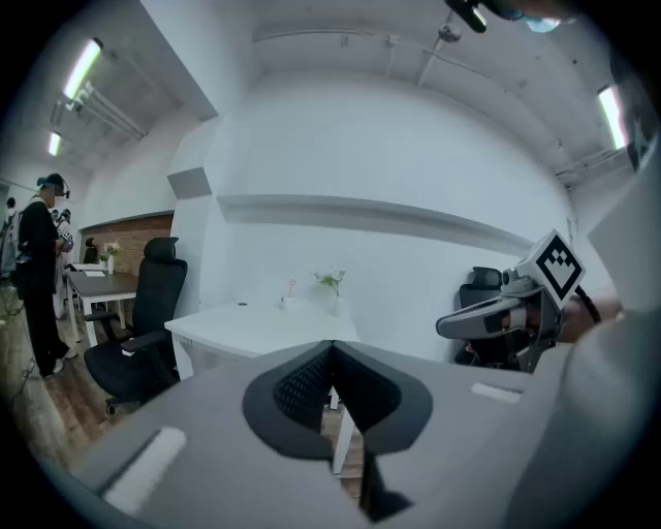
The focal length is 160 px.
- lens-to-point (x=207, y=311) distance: 67.9 cm
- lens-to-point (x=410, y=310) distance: 101.2 cm
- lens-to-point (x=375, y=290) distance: 102.0 cm
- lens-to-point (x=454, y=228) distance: 104.5 cm
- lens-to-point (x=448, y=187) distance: 88.8 cm
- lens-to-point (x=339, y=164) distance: 89.7 cm
